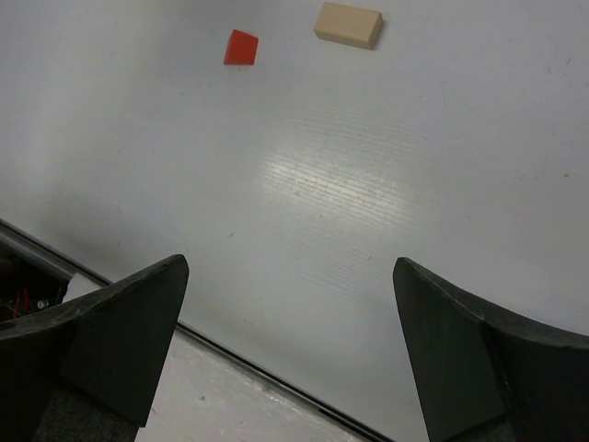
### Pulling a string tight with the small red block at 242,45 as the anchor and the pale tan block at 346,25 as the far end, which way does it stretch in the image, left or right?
right

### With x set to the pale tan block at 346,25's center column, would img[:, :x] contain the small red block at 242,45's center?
yes

